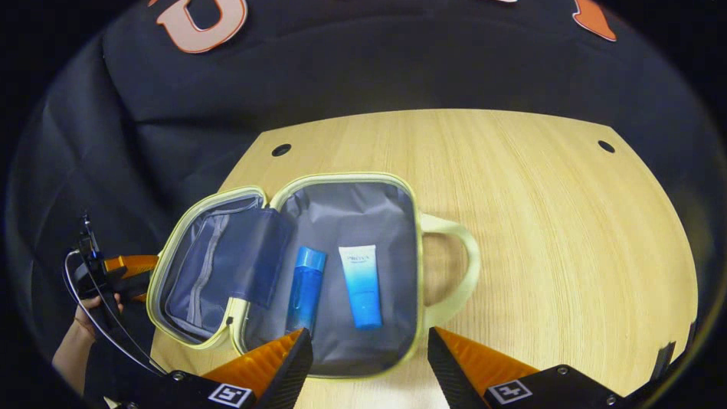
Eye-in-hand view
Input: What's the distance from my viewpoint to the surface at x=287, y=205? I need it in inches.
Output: 14.4
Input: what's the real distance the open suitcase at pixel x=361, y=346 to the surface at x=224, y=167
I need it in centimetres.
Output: 73.4
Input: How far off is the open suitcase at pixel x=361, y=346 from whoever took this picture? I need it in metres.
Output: 0.237
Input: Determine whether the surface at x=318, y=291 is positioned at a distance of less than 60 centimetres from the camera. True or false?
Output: true
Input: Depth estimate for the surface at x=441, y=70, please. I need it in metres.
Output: 0.446
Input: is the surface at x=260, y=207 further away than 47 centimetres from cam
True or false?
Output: false
